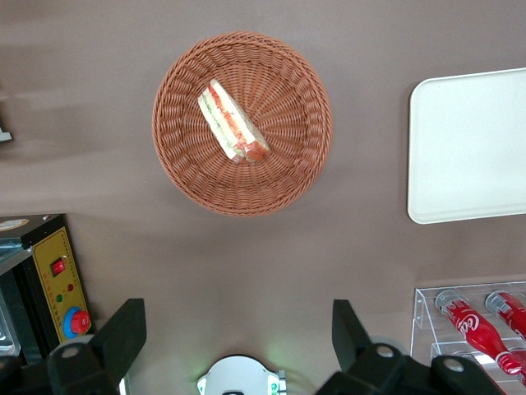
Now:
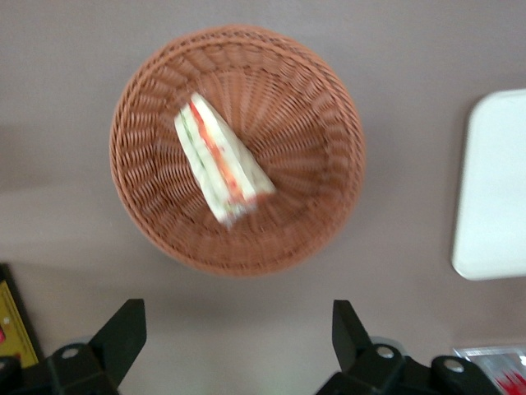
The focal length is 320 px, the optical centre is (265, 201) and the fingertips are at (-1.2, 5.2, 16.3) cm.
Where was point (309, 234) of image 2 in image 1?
[295, 183]
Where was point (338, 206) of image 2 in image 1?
[315, 161]
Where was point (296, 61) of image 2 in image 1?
[282, 55]
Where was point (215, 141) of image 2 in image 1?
[227, 109]
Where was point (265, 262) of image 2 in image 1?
[263, 205]
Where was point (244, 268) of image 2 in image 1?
[247, 210]
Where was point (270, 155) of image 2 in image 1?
[266, 125]
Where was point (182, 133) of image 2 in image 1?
[203, 106]
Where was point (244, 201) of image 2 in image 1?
[248, 144]
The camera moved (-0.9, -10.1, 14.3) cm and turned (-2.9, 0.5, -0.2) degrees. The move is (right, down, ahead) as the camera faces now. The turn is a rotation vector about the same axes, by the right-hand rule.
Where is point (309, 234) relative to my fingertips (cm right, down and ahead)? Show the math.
Same point in image 1: (295, 183)
Lens distortion: small
Corrected for the turn = (295, 183) rotated by (2.9, -0.5, 0.2) degrees = (292, 167)
Shift in y = 167 - 234 = -67 px
Pixels from centre = 167 - 201 = -34 px
Depth = (focal length · move down - pixels from centre · move ahead) / shift = (320 · (-10.1) - (-34) · 14.3) / (-67) = (-3232 - (-486.2)) / (-67) = -2745.8 / (-67) = 41.0 cm
Right of the camera = (x - centre x) · depth / focal length = (309 - 265) · 41.0 / 320 = 5.6 cm
Down from the camera = (y - centre y) · depth / focal length = (234 - 201) · 41.0 / 320 = 4.2 cm
Offset = (right, down, depth) - fingertips = (5.6, 4.2, 41.0) - (-1.2, 5.2, 16.3) = (6.8, -1.0, 24.7) cm
Would the fingertips close on that exact spot? no
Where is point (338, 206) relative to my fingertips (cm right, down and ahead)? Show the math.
Same point in image 1: (315, 161)
Lens distortion: small
Corrected for the turn = (315, 161) rotated by (2.9, -0.5, 0.2) degrees = (313, 145)
Shift in y = 145 - 206 = -61 px
Pixels from centre = 145 - 201 = -56 px
Depth = (focal length · move down - pixels from centre · move ahead) / shift = (320 · (-10.1) - (-56) · 14.3) / (-61) = (-3232 - (-800.8)) / (-61) = -2431.2 / (-61) = 39.9 cm
Right of the camera = (x - centre x) · depth / focal length = (338 - 265) · 39.9 / 320 = 9.1 cm
Down from the camera = (y - centre y) · depth / focal length = (206 - 201) · 39.9 / 320 = 0.6 cm
Offset = (right, down, depth) - fingertips = (9.1, 0.6, 39.9) - (-1.2, 5.2, 16.3) = (10.3, -4.6, 23.6) cm
Would the fingertips close on that exact spot? no
